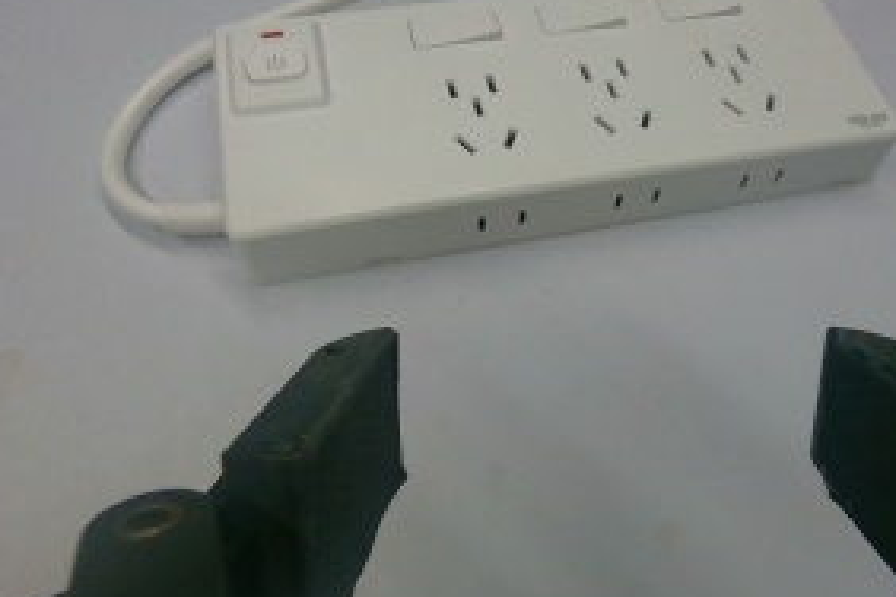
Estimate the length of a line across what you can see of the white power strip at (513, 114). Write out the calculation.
Actual span ≈ 21.5 cm
Edges: (225, 157), (857, 63)
Span in the image = √((857 - 225)² + (157 - 63)²) = 639 px
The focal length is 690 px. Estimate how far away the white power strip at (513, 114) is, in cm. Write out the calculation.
Depth = focal length × actual span / span in the image = 690 × 21.5 / 639 = 23.2 cm
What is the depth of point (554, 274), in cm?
21.7
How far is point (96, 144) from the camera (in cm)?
22.7
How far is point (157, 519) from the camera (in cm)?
6.6
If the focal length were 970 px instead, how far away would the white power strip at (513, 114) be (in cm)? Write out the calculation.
Depth = focal length × actual span / span in the image = 970 × 21.5 / 639 = 32.6 cm
